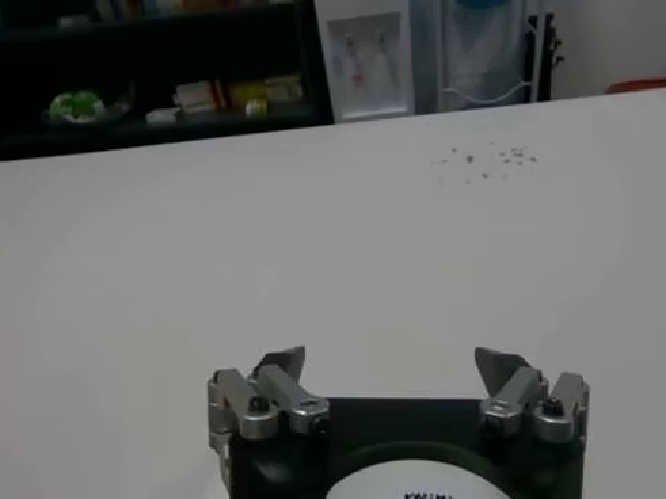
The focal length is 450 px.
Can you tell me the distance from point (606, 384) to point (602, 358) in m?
0.02

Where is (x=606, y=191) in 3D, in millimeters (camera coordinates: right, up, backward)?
(264, 55, -405)

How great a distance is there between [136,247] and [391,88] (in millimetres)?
1300

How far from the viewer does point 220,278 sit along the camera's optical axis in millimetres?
402

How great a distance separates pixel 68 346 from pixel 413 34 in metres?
1.75

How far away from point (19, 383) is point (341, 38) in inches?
55.20

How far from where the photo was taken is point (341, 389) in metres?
0.28

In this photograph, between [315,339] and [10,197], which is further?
[10,197]

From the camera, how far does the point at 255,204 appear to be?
0.50m

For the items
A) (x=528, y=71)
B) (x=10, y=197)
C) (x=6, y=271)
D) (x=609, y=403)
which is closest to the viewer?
(x=609, y=403)

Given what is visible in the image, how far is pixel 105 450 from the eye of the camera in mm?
282

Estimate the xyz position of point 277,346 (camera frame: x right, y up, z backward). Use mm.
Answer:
(-39, -70, -325)

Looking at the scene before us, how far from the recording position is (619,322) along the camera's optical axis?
284 mm

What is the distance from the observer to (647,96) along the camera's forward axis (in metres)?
0.56

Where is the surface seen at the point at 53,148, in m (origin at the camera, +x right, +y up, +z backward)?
(-1.123, 0.408, -1.884)

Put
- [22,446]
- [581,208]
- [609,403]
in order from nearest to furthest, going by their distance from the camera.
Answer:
[609,403] < [22,446] < [581,208]

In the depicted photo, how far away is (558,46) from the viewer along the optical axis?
1.72m

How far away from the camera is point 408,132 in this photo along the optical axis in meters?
0.59

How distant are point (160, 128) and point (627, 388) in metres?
1.86

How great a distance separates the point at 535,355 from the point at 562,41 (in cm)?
186.6

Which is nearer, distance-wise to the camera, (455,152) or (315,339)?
(315,339)

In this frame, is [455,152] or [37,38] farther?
[37,38]

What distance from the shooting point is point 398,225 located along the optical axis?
1.382 feet
